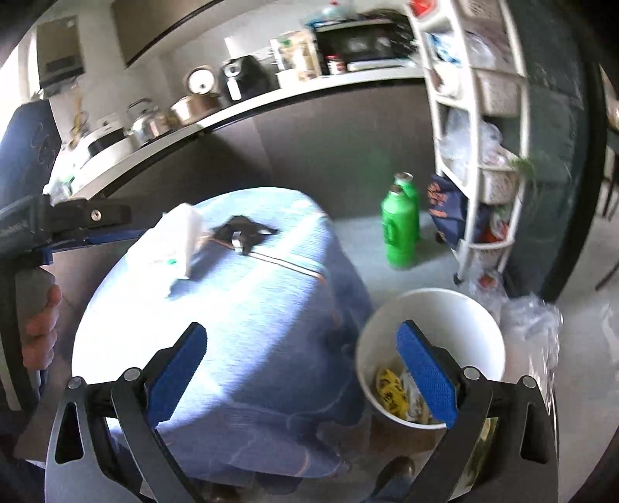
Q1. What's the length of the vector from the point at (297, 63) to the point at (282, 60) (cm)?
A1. 17.8 centimeters.

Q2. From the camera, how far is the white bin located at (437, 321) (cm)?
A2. 32.2 centimeters.

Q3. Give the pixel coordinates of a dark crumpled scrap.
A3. (244, 230)

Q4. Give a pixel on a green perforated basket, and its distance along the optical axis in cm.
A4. Green perforated basket not visible.

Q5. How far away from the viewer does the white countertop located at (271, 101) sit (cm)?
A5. 91.5 centimeters.

